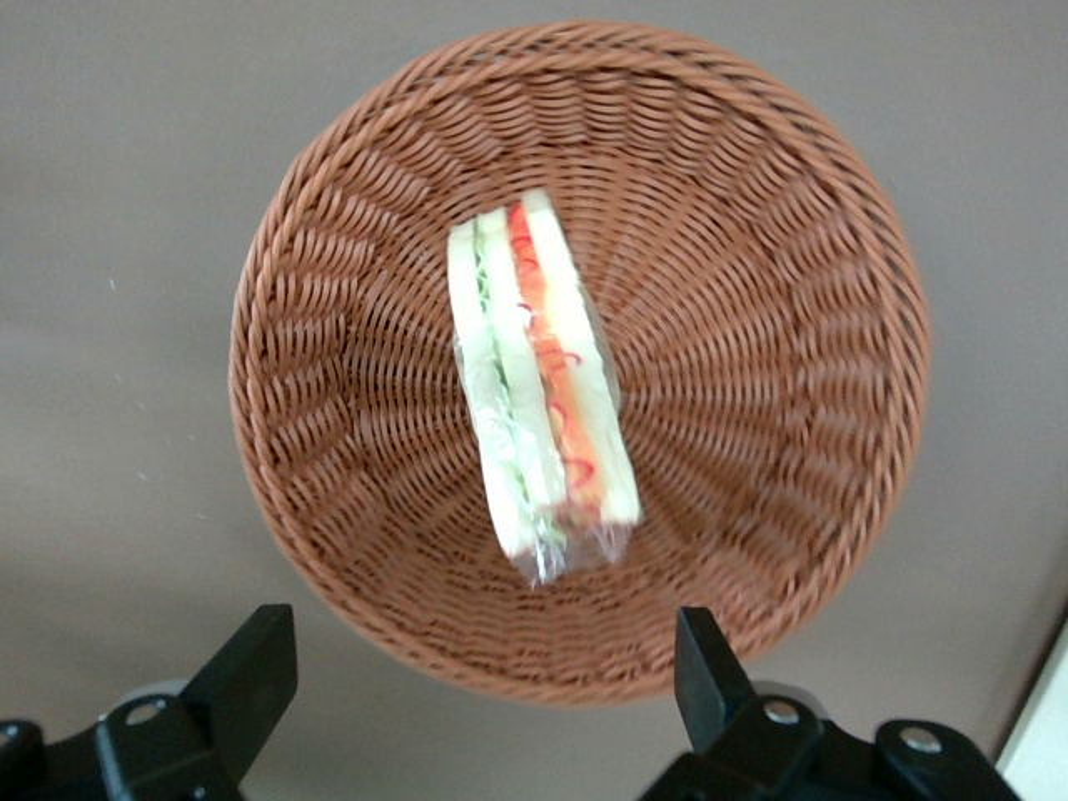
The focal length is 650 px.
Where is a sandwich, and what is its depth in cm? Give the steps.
Position in the image: (538, 389)
Edge pixels: (468, 403), (613, 370)
Size in the image = √((613 - 468)² + (403 - 370)²) = 149 px
True size ≈ 5.3 cm
Distance from the camera = focal length · true size / size in the image = 650 · 5.3 / 149 = 23.1 cm
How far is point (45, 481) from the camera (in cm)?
34.0
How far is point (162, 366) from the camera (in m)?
0.325
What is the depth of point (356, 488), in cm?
31.9
